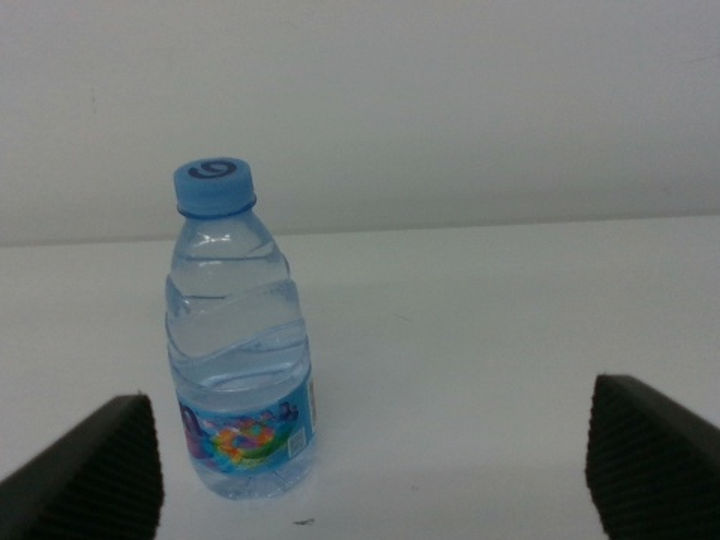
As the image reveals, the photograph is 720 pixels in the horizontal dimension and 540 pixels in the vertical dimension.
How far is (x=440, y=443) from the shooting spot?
360mm

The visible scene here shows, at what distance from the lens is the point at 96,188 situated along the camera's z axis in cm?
62.2

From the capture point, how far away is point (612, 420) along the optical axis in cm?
10.8

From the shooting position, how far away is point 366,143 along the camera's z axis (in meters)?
0.612

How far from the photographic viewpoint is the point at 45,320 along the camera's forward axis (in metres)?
0.479

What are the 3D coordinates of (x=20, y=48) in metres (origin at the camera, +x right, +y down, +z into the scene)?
(-0.284, -0.185, 0.562)

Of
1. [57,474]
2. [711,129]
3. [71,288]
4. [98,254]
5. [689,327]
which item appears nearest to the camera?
[57,474]

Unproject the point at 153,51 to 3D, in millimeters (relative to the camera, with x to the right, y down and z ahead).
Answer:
(-173, -184, 568)

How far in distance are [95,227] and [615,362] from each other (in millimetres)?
473

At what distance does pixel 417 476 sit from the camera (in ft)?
1.120

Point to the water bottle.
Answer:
(237, 338)

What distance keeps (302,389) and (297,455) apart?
0.037m

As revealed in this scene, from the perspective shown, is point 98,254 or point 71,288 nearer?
point 71,288

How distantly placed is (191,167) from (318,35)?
1.043 ft

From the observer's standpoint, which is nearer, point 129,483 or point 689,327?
point 129,483

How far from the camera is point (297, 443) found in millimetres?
320

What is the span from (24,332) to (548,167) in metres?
0.459

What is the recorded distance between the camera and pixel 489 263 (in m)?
0.535
